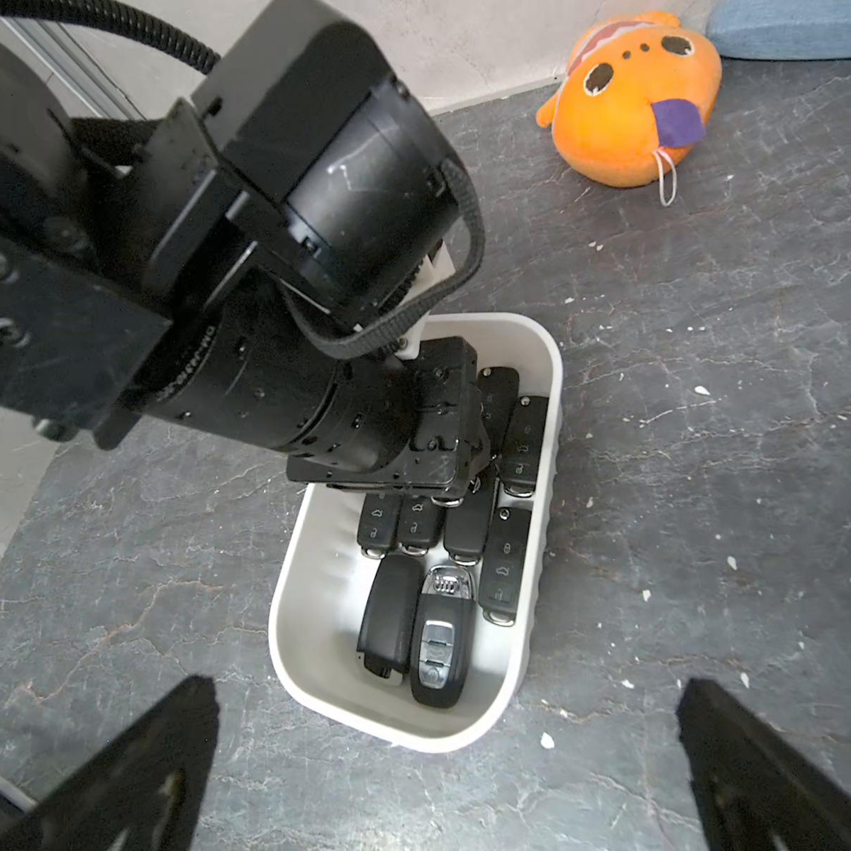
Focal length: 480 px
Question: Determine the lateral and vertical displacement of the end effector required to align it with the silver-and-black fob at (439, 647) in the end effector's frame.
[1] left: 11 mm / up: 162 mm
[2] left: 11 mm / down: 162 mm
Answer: 2

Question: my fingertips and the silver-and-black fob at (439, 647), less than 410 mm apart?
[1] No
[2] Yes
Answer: 2

